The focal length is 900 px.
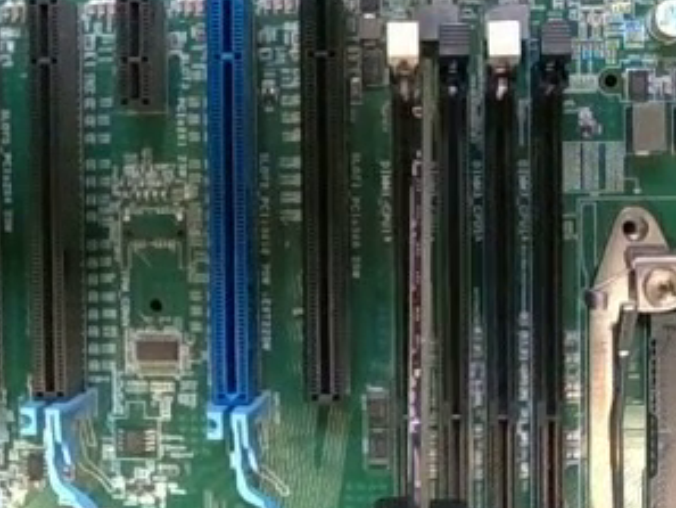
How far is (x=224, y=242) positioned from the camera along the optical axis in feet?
0.650

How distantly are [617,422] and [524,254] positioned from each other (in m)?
0.042

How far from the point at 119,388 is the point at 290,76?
8.2 cm

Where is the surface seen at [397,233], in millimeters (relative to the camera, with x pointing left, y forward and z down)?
(-13, 199, -5)

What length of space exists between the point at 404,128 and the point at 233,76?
0.039 m

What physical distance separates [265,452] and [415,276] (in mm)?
54

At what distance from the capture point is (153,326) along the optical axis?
209mm

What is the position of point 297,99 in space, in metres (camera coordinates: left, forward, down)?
(0.009, 0.200, -0.035)

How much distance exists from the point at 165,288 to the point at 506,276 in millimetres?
77

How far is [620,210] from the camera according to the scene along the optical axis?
0.196 metres

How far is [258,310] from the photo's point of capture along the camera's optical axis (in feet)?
0.673

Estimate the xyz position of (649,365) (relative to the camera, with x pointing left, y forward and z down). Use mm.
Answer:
(-68, 197, 24)

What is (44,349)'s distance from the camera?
19.7 cm

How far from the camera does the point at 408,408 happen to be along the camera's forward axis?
7.96 inches

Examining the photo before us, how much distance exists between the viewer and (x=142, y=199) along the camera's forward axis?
20.6 centimetres

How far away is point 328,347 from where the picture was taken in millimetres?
198

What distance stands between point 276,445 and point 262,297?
3.4 centimetres

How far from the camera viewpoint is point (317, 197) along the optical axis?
0.196m
